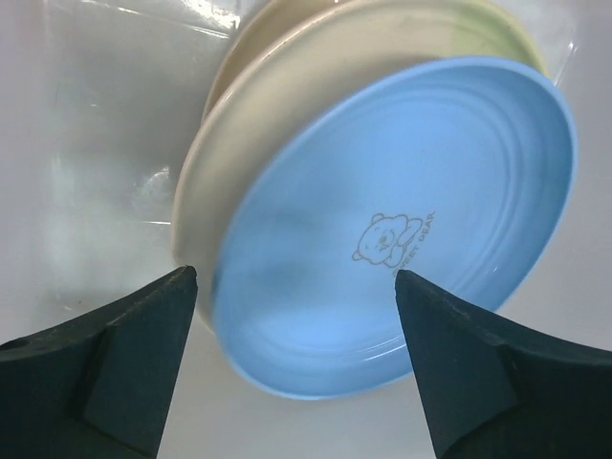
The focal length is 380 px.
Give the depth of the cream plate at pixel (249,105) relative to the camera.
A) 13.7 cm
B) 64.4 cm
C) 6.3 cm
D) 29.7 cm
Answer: A
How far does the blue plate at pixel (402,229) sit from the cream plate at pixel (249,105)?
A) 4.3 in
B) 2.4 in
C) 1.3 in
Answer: A
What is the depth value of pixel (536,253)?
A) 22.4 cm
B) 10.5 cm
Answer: A
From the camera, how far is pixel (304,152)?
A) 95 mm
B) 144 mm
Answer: B
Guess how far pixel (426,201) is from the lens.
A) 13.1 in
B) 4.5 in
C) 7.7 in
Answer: C
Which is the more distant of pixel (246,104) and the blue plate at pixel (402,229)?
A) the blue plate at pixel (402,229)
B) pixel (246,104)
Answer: A
